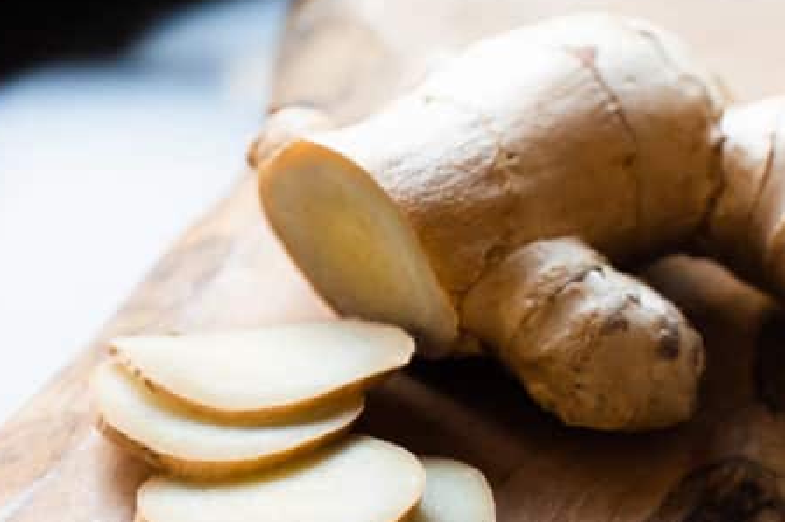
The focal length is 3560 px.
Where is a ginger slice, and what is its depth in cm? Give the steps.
Pixel: (265, 366)
Endpoints: (116, 358), (407, 358)
Size in the image = 407 - 116 = 291 px
Physical size ≈ 4.6 cm
Distance from the camera = focal length × physical size / size in the image = 3560 × 4.6 / 291 = 56.3 cm
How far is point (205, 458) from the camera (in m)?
0.543
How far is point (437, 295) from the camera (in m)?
0.567
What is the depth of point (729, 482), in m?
0.559
